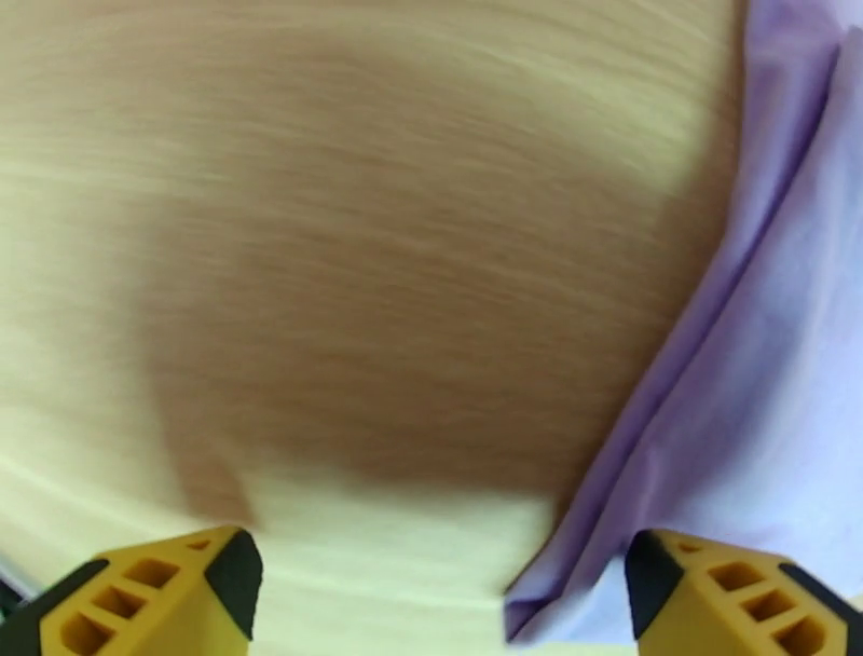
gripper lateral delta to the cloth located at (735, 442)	7 cm right
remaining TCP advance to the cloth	1 cm
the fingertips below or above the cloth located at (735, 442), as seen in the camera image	below
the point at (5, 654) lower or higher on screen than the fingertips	lower
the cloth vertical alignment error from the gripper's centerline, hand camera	2 cm up
